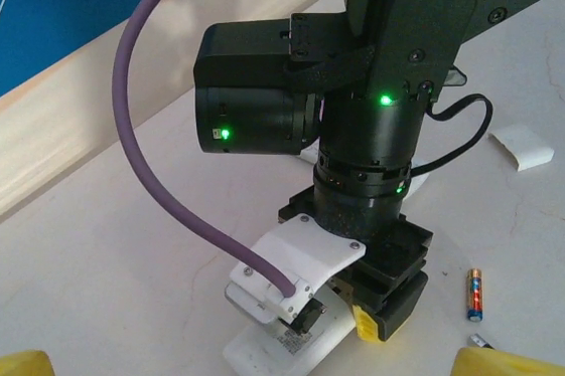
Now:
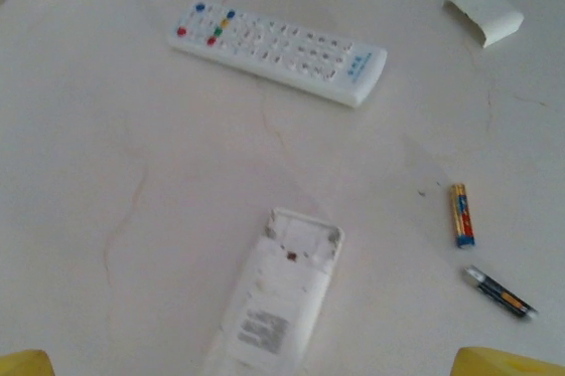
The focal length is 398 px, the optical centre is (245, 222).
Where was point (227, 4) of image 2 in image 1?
hidden
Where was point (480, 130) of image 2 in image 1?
[503, 232]
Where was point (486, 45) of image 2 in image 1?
[520, 170]
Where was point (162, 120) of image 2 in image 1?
[255, 194]
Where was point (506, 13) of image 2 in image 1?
[538, 147]
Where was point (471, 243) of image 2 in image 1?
[479, 317]
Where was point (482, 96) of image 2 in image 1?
[510, 207]
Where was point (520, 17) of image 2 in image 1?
[551, 151]
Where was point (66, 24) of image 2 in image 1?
hidden
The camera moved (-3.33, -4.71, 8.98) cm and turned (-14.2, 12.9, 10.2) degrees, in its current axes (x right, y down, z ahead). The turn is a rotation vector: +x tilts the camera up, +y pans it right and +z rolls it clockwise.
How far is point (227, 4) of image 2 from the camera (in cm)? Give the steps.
Same point in image 1: hidden, so can't triangulate
Depth by eye ≈ 36.6 cm
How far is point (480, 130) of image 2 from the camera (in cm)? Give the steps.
Same point in image 1: (503, 232)
Lens distortion: small
Without the rotation = (503, 232) rotated by (14.2, -12.9, -10.2) degrees = (387, 101)
Disparity in x = 387 − 480 = -93 px
Pixels from centre = 387 − 245 = 142 px
Depth = (focal length × move right − pixels from centre × move ahead) / disparity = (398 × (-3.33) − 142 × 8.98) / (-93) = (-1325.34 − 1275.16) / (-93) = -2600.5 / (-93) = 28.0 cm
